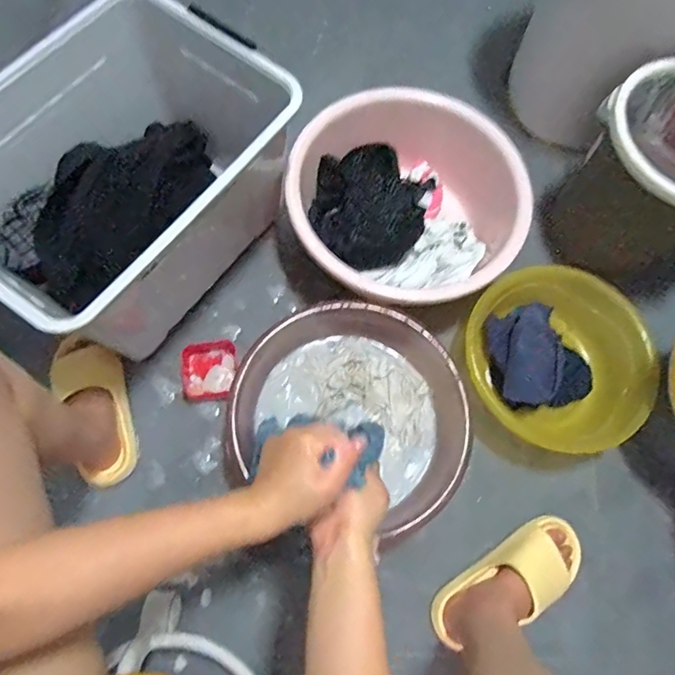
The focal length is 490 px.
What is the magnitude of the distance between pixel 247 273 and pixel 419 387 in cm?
36.3

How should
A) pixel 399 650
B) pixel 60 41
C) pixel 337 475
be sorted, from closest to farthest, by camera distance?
pixel 337 475 < pixel 60 41 < pixel 399 650

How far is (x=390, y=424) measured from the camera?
0.759 m

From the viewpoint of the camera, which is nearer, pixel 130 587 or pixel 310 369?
pixel 130 587

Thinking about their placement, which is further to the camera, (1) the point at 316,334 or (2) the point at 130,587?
(1) the point at 316,334

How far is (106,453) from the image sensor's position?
731 millimetres

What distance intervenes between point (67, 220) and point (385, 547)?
2.130 ft

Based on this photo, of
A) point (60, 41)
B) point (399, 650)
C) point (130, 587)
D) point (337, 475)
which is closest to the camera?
point (130, 587)

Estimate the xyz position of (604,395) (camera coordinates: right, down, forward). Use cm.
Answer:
(44.1, 9.6, 80.2)

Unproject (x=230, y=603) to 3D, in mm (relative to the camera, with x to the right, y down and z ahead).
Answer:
(-155, 383, 699)

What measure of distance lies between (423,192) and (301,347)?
0.345m

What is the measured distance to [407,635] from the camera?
29.71 inches

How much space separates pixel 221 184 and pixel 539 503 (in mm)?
691

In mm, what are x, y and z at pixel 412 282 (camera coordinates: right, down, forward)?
(127, -94, 820)

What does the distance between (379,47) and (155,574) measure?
4.391 feet

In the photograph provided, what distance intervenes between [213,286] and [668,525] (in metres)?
0.877

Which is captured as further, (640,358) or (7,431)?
(640,358)

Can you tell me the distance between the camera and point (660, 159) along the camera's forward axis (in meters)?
0.818

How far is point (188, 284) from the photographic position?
816mm

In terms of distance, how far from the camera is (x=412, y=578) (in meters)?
0.800

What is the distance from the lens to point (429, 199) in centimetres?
85.7

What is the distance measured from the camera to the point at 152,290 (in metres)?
0.790

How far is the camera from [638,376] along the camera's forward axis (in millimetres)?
770
